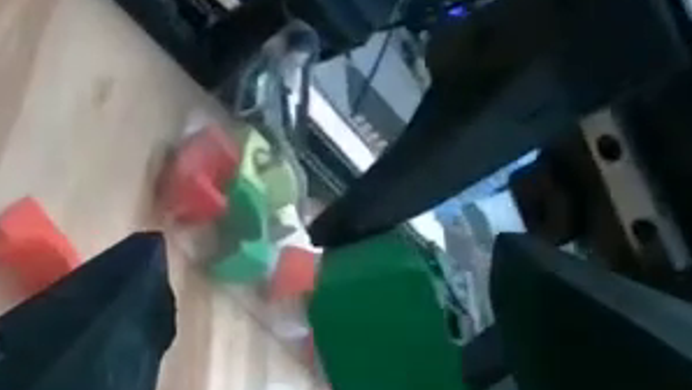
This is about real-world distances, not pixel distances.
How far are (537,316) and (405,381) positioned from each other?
0.94 inches

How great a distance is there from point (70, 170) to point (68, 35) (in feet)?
0.350

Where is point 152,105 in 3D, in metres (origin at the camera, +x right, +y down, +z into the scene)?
(-0.137, -0.063, 0.521)

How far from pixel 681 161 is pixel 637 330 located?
0.345ft

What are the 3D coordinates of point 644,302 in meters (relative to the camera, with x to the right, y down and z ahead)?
(0.032, 0.012, 0.087)

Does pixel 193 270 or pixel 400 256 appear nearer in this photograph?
pixel 400 256

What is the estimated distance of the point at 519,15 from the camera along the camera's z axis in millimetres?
161

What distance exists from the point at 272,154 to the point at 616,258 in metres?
0.421

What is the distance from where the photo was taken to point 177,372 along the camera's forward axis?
42.2cm

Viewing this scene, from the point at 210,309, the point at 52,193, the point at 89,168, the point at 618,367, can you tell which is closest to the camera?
the point at 618,367

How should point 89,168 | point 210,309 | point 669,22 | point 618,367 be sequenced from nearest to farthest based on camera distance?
1. point 618,367
2. point 669,22
3. point 89,168
4. point 210,309

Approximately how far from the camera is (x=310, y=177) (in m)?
0.676

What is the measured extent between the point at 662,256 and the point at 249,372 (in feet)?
1.138

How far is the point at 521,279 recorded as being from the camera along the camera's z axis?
0.108 meters

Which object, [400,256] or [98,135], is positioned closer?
[400,256]

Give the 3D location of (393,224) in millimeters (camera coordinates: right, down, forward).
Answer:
(8, 5, 136)

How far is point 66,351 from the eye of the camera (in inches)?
2.75

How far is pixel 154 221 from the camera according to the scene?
465 mm

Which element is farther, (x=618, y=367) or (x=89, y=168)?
(x=89, y=168)

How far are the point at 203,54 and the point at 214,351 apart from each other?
243mm

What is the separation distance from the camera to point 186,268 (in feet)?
1.554

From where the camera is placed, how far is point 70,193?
0.409 m

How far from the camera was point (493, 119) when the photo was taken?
0.147 metres
